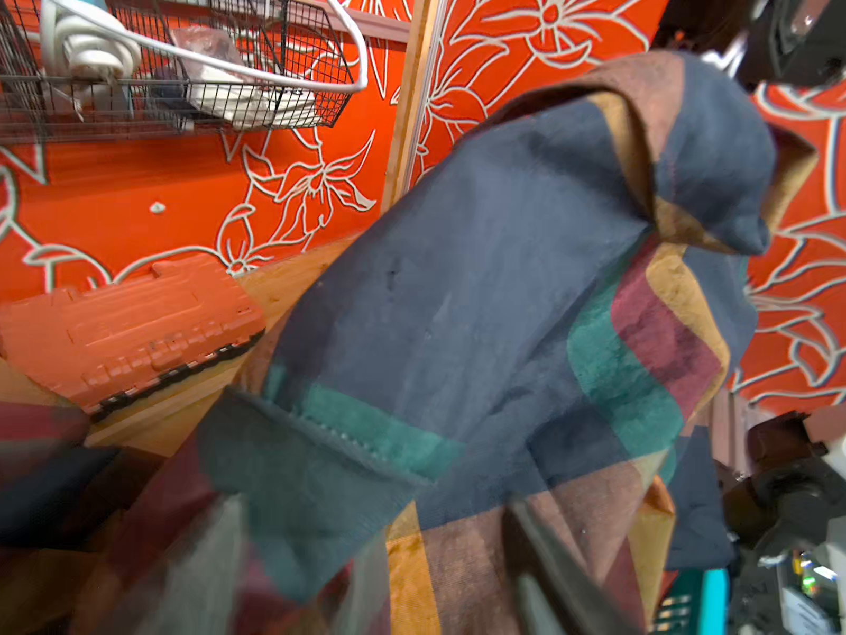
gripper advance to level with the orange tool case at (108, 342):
0.293 metres
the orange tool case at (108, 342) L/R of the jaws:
left
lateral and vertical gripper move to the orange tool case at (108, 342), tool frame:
left by 0.311 metres, then down by 0.135 metres
